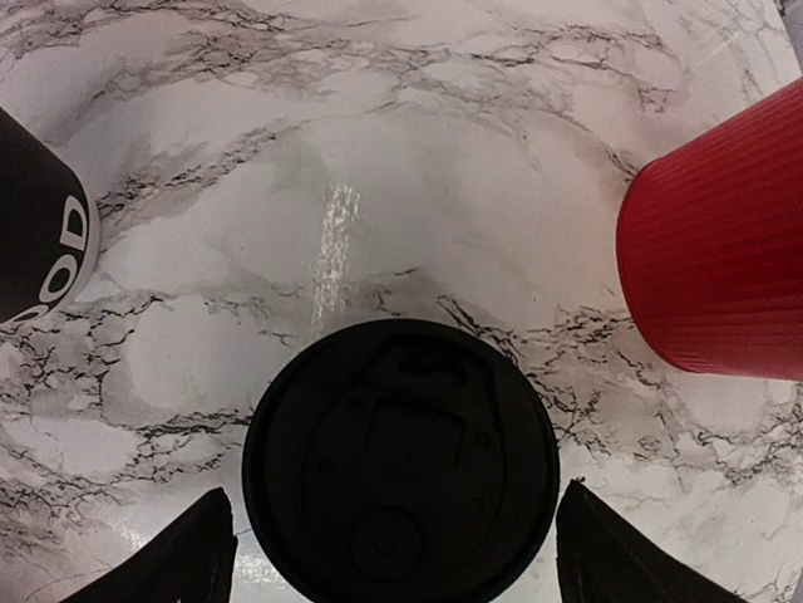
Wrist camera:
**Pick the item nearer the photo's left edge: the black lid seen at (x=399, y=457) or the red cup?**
the black lid

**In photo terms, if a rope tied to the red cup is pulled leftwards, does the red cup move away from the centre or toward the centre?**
toward the centre

